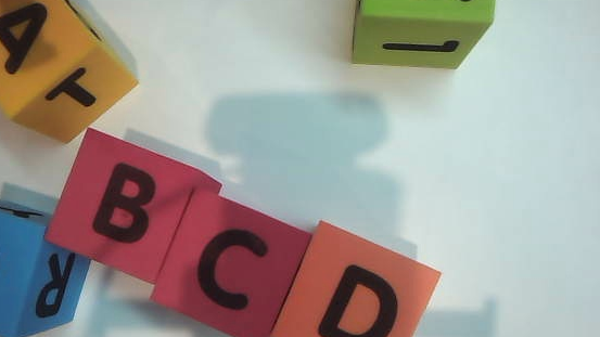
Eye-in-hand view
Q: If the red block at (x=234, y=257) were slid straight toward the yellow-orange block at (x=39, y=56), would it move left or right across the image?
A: left
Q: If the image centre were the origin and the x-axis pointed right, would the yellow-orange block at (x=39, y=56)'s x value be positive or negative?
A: negative
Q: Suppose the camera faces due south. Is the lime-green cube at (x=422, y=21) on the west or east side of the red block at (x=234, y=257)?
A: west
